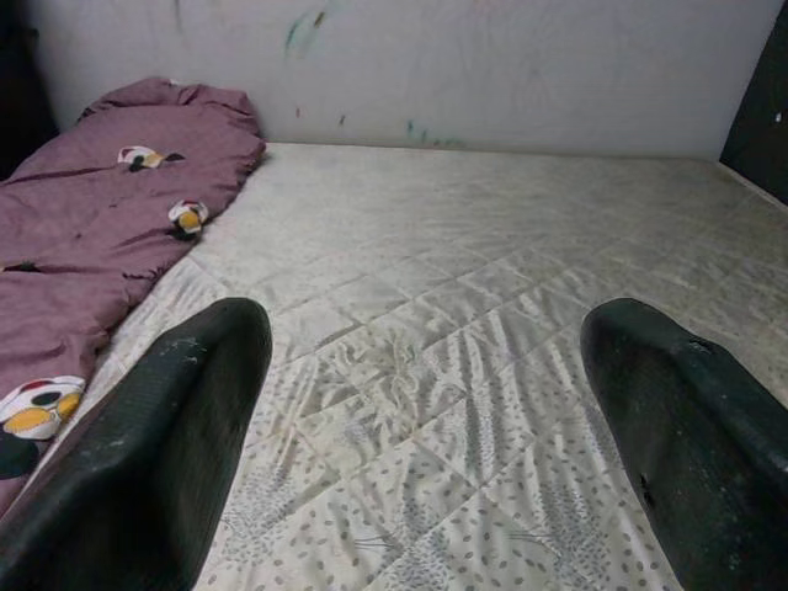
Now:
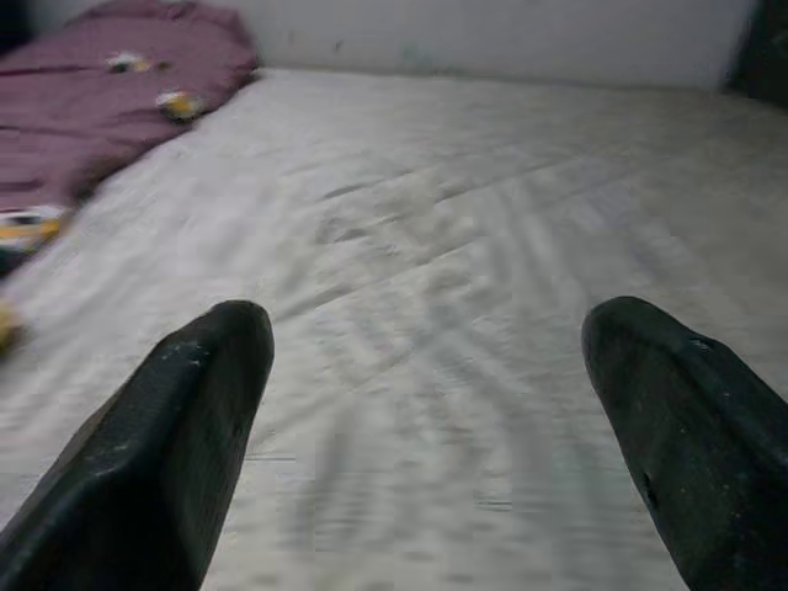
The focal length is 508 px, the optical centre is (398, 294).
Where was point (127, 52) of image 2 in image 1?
[140, 146]
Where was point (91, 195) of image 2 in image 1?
[109, 346]
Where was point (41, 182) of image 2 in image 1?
[62, 349]
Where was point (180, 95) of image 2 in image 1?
[189, 209]
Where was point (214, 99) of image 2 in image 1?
[222, 200]
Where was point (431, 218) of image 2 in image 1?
[420, 372]
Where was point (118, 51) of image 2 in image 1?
[132, 145]
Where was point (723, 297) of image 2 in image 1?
hidden
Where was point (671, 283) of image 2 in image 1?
hidden
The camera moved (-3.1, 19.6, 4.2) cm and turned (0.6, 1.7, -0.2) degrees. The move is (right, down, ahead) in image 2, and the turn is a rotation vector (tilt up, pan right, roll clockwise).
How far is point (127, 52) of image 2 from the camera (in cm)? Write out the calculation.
Match in image 1: (140, 146)
Lens distortion: small
With the camera's turn undone = (140, 146) rotated by (-0.6, -1.7, 0.2) degrees = (122, 149)
Shift in y = 149 - 52 = 97 px
Pixels from centre = 149 - 294 = -145 px
Depth = (focal length * move down - pixels from centre * move ahead) / shift = (508 * 19.6 - (-145) * 4.2) / 97 = (9956.8 - (-609)) / 97 = 10565.8 / 97 = 108.9 cm
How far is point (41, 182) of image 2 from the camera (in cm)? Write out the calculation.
Match in image 1: (62, 349)
Lens distortion: small
With the camera's turn undone = (62, 349) rotated by (-0.6, -1.7, 0.2) degrees = (39, 354)
Shift in y = 354 - 182 = 172 px
Pixels from centre = 354 - 294 = 60 px
Depth = (focal length * move down - pixels from centre * move ahead) / shift = (508 * 19.6 - 60 * 4.2) / 172 = (9956.8 - 252) / 172 = 9704.8 / 172 = 56.4 cm
